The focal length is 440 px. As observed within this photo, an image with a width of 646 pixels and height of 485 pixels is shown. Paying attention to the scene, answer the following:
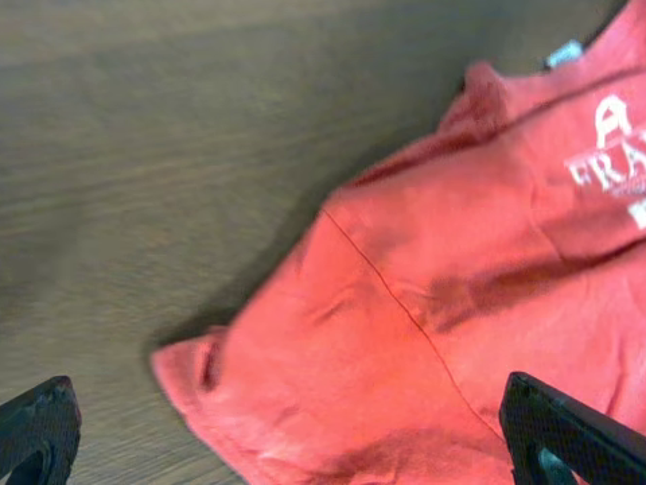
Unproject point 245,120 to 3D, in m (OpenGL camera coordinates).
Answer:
(-0.048, 0.075, -0.267)

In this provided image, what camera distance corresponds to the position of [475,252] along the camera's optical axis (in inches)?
10.34

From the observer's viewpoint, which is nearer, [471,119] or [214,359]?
[214,359]

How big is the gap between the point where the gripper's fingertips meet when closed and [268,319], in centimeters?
12.6

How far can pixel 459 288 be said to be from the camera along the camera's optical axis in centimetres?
24.9

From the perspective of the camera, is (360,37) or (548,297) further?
(360,37)

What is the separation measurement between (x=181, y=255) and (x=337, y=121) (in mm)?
129

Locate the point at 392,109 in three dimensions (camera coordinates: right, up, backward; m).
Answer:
(0.045, 0.088, -0.293)

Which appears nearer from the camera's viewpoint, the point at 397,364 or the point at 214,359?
the point at 214,359

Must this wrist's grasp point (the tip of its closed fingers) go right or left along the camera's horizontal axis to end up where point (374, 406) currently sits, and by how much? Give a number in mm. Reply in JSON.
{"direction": "right", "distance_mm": 34}

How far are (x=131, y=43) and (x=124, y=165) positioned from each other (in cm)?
8.2

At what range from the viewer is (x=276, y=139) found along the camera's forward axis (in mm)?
268

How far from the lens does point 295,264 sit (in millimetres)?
232

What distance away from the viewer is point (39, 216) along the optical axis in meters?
0.224

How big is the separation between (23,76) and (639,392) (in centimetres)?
40.1

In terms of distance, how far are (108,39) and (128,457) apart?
0.784ft

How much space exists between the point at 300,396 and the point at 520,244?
160 millimetres

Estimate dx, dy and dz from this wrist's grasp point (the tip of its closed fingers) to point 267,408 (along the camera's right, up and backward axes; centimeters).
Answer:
(-1.9, -4.5, -11.1)

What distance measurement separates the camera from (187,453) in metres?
0.211

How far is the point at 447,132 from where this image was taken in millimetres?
279

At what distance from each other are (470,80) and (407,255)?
0.139 meters

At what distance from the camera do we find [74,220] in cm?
22.8

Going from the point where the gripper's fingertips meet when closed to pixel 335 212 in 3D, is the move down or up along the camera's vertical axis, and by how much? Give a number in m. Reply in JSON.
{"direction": "up", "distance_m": 0.051}

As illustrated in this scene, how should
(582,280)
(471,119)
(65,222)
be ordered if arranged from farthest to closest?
(471,119) > (582,280) > (65,222)

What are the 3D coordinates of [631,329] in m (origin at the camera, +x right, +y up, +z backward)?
(0.181, -0.051, -0.266)

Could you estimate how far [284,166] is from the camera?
0.265m

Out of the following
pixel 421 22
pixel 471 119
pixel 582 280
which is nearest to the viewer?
pixel 582 280
